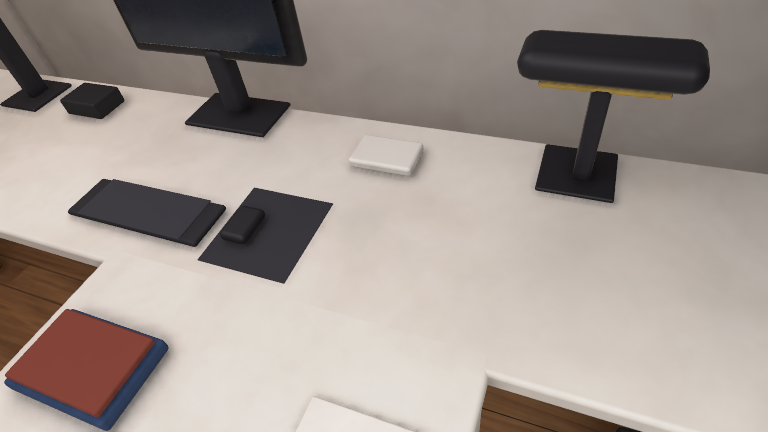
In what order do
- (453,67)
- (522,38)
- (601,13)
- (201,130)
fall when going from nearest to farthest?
(201,130) → (601,13) → (522,38) → (453,67)

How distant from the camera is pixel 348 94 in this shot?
7.952 ft

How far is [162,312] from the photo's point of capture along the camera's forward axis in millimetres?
1059

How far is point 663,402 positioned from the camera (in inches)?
32.17

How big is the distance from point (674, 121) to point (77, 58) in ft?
10.775

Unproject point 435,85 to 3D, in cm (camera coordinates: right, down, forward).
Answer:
(23.4, -59.2, 220.3)

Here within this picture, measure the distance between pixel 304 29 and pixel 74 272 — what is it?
1.517 metres

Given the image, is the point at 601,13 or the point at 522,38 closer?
the point at 601,13

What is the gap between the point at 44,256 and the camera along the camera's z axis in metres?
2.276

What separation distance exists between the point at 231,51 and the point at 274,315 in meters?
0.786

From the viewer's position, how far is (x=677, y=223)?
42.34 inches

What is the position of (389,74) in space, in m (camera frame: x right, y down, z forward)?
(0.026, -0.656, 2.251)

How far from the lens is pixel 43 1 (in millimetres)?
2745

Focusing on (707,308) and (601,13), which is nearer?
(707,308)

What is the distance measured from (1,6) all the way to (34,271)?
1713 mm

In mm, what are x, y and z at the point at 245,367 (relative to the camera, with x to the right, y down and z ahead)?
(-270, 295, 946)

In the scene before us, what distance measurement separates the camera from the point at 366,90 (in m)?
2.365

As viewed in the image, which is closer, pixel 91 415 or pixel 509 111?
pixel 91 415

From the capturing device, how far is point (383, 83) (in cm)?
229.9

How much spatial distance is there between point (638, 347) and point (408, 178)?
65.2 centimetres

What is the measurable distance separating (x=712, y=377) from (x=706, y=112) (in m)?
1.388

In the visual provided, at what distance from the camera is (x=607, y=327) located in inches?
36.30

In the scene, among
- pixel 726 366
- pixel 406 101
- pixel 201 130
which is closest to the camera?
pixel 726 366
